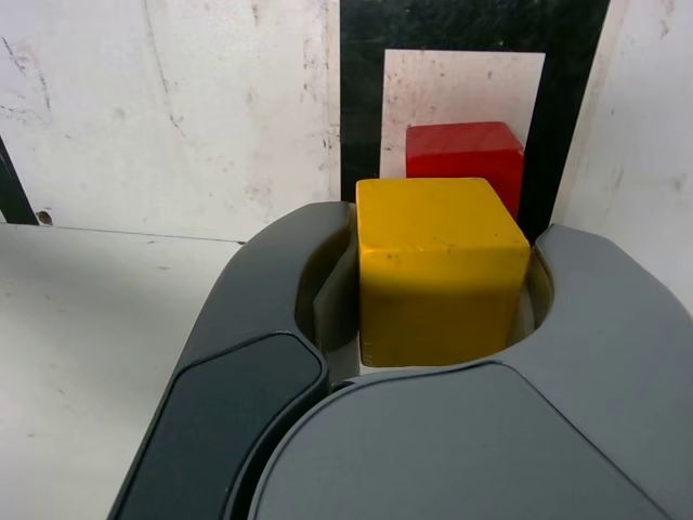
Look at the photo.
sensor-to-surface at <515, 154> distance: 142 mm
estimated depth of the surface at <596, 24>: 150 mm
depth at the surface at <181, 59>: 174 mm
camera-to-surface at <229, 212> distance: 209 mm
